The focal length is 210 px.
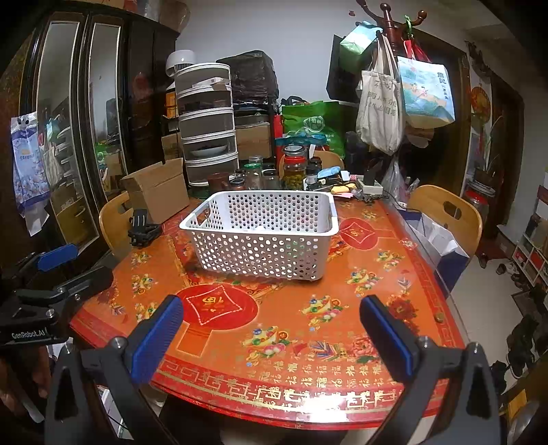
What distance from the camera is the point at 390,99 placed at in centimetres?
74.9

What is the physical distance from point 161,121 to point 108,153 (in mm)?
788

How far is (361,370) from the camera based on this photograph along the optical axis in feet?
0.812

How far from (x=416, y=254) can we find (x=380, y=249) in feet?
0.354

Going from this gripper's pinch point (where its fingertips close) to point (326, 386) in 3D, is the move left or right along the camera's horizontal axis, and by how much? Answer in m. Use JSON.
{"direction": "right", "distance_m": 0.076}

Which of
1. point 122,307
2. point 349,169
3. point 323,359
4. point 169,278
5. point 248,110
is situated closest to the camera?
point 323,359

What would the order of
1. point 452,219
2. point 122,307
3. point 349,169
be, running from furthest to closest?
point 349,169, point 452,219, point 122,307

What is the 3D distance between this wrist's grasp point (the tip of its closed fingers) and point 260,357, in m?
0.220

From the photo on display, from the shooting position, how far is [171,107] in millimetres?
1199

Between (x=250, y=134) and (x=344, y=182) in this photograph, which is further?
(x=250, y=134)

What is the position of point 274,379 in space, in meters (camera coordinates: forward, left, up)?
(0.252, -0.003, -0.209)

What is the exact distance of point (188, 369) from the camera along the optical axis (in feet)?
0.856

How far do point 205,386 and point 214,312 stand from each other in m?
0.150

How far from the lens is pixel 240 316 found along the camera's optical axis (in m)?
0.358

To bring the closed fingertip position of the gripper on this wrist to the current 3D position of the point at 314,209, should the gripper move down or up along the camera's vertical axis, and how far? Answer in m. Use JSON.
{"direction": "up", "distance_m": 0.102}

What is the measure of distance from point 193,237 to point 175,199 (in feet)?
1.458

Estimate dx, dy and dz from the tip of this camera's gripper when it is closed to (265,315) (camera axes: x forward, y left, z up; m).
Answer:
(0.229, 0.013, -0.109)

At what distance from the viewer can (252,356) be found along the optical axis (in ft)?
0.945

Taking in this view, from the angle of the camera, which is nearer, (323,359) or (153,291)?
(323,359)

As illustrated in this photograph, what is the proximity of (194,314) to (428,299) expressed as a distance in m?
0.477

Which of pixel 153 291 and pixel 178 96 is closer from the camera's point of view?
pixel 153 291

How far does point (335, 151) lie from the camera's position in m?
1.298

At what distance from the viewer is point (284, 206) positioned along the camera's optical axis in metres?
0.554

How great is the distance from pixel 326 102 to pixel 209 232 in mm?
1243

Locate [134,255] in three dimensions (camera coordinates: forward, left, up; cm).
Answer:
(52.6, 41.0, -6.1)

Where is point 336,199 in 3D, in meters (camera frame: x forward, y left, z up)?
(0.804, -0.257, 0.142)

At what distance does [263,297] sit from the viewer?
0.397 m
